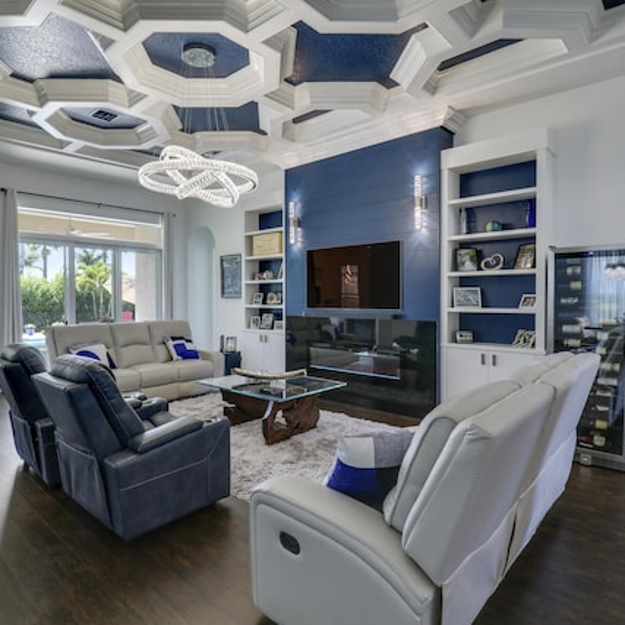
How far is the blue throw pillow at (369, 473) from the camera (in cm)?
168.8
